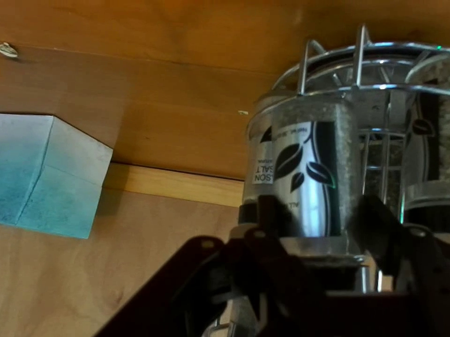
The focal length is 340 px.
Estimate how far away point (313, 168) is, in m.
0.151
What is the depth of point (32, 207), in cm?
38.7
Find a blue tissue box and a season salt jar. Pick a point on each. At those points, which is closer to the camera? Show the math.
Blue tissue box: pixel (37, 164), depth ≈ 39.2 cm
Season salt jar: pixel (314, 123), depth ≈ 15.7 cm
Comparison: 15.7 < 39.2
Closer to the camera: season salt jar
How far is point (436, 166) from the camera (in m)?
0.161
